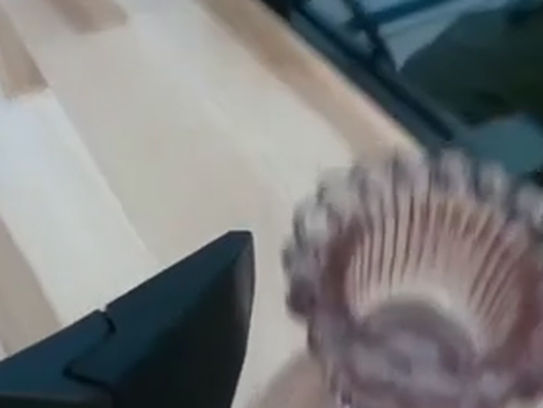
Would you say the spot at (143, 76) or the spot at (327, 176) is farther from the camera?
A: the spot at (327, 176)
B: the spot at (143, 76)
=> B
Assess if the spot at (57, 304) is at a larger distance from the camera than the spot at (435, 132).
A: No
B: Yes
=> A
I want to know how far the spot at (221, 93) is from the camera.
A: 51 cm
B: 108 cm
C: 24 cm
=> C
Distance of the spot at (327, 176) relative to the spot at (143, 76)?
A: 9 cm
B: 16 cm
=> A
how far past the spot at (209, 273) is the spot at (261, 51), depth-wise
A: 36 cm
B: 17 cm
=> B
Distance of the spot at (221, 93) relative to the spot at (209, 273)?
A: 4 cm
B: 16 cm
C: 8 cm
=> B
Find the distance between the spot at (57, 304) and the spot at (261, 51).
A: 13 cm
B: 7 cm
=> A
